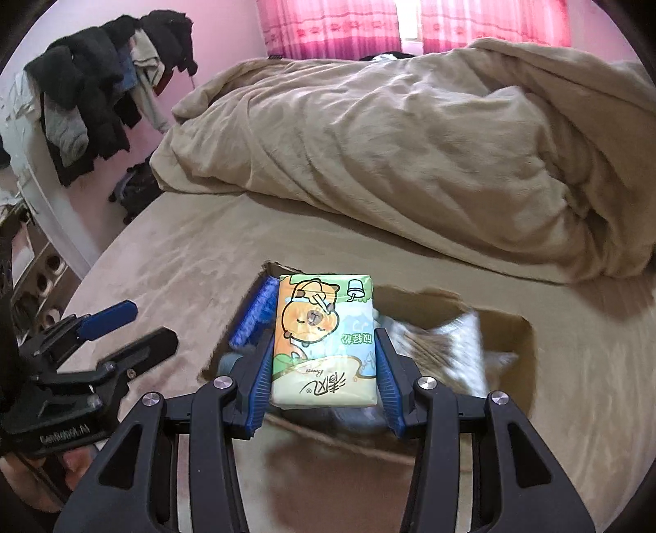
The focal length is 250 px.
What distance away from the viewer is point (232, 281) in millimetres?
317

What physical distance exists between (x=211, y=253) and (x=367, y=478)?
35.1 cm

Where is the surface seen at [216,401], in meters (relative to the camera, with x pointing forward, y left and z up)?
(0.067, 0.034, -0.042)

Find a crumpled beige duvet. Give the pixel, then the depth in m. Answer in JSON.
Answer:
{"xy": [410, 143], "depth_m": 0.265}

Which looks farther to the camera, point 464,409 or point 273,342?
point 273,342

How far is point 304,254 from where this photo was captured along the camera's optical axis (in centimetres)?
33.6

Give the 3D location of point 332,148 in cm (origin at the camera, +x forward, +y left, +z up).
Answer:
(31.4, -1.1, 16.3)

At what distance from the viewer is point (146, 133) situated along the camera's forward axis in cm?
119.9

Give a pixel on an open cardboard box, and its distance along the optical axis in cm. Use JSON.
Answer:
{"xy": [516, 328], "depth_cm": 16.6}

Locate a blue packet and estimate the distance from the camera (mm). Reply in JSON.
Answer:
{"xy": [256, 315], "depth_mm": 206}

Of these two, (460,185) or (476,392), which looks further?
(460,185)

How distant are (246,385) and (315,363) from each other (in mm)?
31

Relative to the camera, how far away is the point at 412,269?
0.984 feet

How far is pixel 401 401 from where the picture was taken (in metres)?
0.070

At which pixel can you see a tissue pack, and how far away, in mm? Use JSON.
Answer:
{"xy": [323, 340], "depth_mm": 103}

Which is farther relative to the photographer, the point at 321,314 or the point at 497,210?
the point at 497,210

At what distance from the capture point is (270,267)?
236 millimetres

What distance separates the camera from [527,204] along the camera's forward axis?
0.707ft

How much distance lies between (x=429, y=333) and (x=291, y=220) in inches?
11.26

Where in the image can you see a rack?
(102, 82)

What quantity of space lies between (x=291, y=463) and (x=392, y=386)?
166 millimetres

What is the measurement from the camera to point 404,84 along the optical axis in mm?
335
